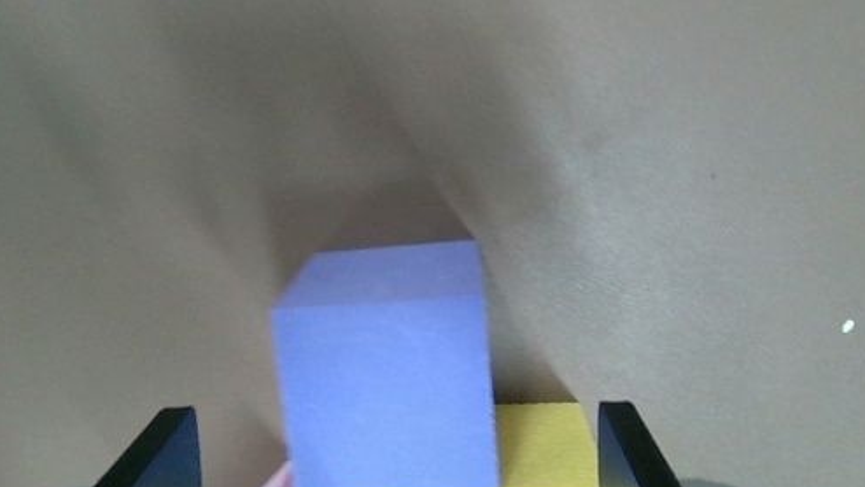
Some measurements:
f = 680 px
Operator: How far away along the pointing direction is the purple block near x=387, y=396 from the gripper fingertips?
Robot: 0.021 metres
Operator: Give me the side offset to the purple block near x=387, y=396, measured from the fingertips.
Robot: 0.004 metres to the left
